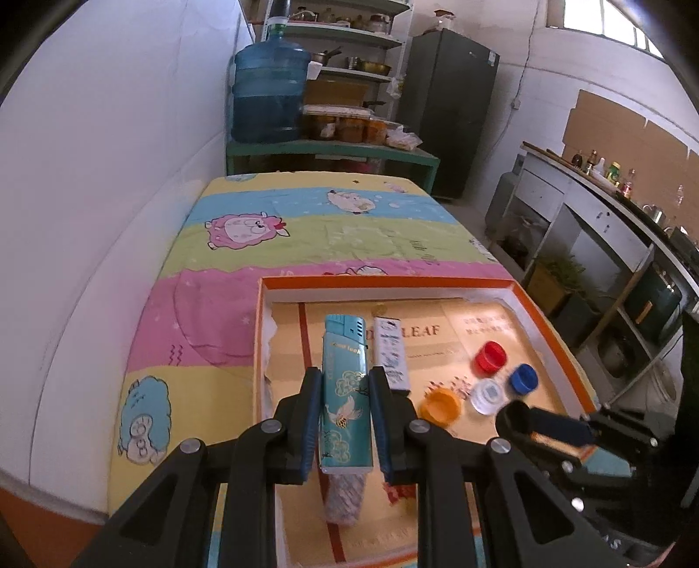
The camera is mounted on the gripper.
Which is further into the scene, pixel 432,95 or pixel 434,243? pixel 432,95
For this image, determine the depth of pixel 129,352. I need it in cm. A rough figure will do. ~18 cm
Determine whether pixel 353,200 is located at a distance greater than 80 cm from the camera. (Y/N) N
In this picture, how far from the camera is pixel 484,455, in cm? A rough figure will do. ~7 cm
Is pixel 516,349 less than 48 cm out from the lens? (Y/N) Y
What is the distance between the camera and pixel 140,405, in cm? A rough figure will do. ~15 cm
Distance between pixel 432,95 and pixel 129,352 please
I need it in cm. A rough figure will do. ~209 cm
